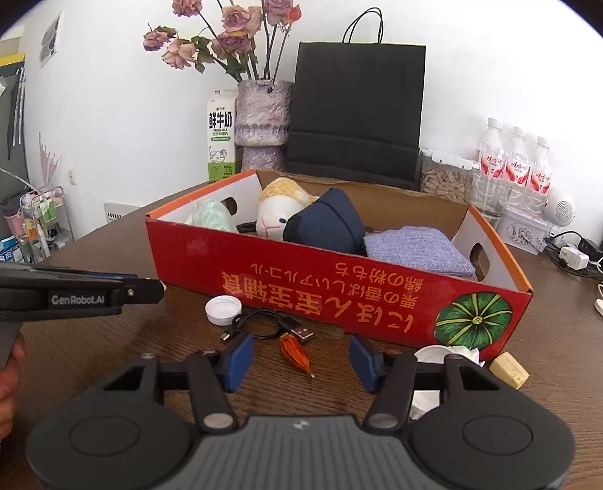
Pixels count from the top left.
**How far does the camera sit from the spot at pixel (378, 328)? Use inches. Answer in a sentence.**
From the viewpoint of this photo, the spot at pixel (378, 328) is 8.0 inches away.

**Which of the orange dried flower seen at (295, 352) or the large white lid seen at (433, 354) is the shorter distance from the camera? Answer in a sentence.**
In the comparison between the orange dried flower seen at (295, 352) and the large white lid seen at (433, 354), the closer to the camera is the large white lid.

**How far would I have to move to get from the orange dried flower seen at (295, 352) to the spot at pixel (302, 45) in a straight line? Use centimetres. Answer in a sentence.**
Taking depth into account, the orange dried flower seen at (295, 352) and the spot at pixel (302, 45) are 55.8 centimetres apart.

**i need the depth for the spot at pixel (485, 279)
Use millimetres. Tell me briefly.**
The spot at pixel (485, 279) sits 229 millimetres from the camera.

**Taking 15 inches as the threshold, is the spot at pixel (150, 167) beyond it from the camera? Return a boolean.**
true

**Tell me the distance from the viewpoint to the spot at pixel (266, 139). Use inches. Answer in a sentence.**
In camera coordinates, the spot at pixel (266, 139) has a depth of 20.9 inches.

